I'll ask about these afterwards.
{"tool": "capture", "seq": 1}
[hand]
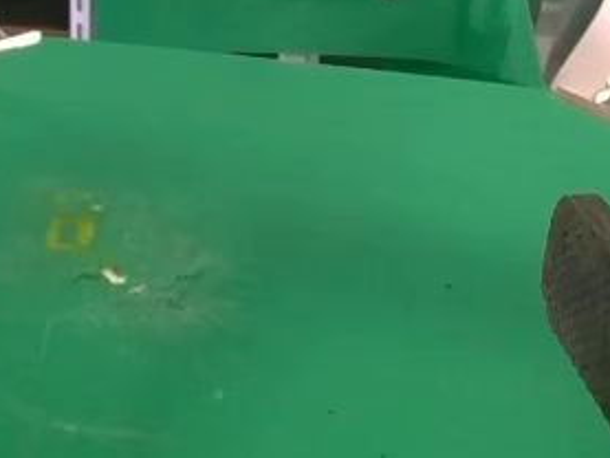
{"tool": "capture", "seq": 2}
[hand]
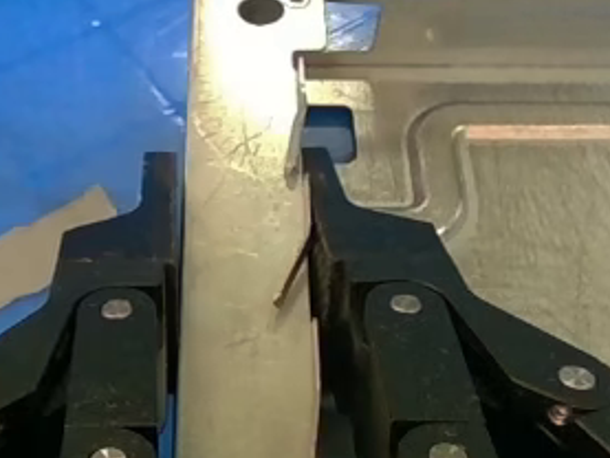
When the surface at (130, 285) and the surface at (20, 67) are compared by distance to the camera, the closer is the surface at (130, 285).
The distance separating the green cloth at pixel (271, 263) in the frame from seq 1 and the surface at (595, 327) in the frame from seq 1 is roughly 48 centimetres.
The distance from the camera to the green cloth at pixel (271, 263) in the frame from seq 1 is 63 centimetres.
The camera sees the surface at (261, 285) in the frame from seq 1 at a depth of 61 centimetres.
